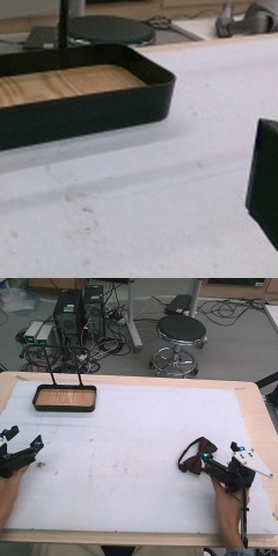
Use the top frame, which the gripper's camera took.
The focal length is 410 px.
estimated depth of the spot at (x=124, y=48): 372 mm.
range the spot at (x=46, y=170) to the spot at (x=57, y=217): 44 mm.
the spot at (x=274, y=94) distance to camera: 387 mm.
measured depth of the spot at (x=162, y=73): 340 mm.
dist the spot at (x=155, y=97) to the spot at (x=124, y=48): 84 mm.
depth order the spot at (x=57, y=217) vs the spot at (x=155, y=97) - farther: The spot at (x=155, y=97).
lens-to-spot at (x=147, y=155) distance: 280 mm.
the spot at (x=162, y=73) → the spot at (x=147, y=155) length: 88 mm.
